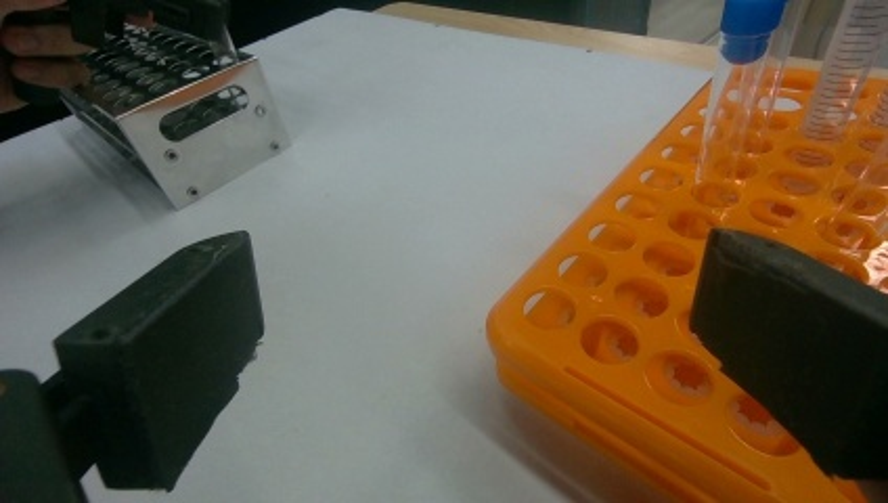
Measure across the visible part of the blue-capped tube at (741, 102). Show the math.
Physical size ≈ 1.7 cm
Edge pixels: (710, 97), (759, 105)
Size in pixels = √((759 - 710)² + (105 - 97)²) = 50 px
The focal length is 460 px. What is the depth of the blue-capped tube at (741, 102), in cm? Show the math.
Depth = focal length × physical size / size in pixels = 460 × 1.7 / 50 = 15.6 cm
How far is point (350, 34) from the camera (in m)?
0.557
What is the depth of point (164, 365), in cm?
6.2
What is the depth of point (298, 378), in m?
0.209
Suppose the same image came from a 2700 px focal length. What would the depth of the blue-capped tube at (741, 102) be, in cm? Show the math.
Depth = focal length × physical size / size in pixels = 2700 × 1.7 / 50 = 91.8 cm
